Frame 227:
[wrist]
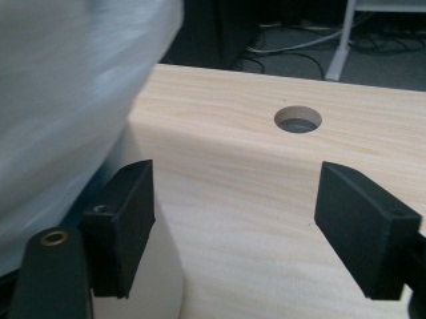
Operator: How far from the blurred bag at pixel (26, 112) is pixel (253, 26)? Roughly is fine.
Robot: 2117 mm
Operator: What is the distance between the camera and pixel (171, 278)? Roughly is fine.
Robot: 178 mm
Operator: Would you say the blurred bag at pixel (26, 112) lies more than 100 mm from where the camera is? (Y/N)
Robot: N
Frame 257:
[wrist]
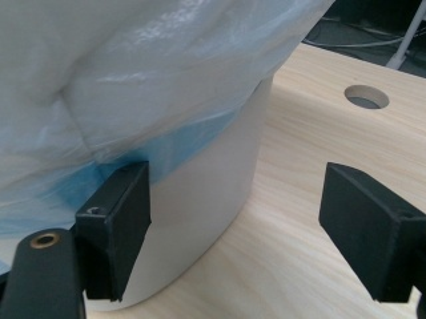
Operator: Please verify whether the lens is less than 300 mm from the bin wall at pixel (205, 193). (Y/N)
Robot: Y
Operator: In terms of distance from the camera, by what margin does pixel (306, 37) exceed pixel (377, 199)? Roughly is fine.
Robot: 1879 mm
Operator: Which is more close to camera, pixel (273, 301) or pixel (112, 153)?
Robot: pixel (112, 153)
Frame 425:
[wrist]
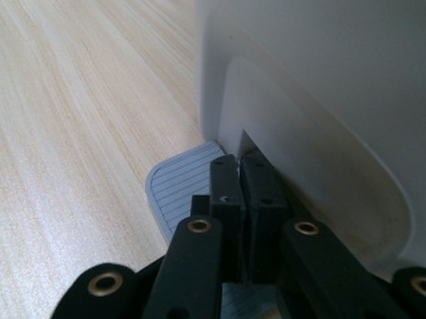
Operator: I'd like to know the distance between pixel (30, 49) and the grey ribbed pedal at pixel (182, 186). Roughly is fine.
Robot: 138 mm
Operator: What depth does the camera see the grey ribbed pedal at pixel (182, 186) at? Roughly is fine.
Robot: 100 mm
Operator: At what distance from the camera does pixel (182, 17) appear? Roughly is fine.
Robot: 201 mm
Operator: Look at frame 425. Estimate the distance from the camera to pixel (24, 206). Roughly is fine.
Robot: 113 mm
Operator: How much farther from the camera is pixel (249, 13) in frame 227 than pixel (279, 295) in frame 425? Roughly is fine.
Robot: 1759 mm
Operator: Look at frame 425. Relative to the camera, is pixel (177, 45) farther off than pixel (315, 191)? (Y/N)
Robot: Y
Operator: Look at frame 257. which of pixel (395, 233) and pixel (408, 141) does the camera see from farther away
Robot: pixel (408, 141)
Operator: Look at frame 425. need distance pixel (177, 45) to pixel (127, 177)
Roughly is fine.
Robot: 99 mm
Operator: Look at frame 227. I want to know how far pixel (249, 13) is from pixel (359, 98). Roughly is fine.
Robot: 1729 mm
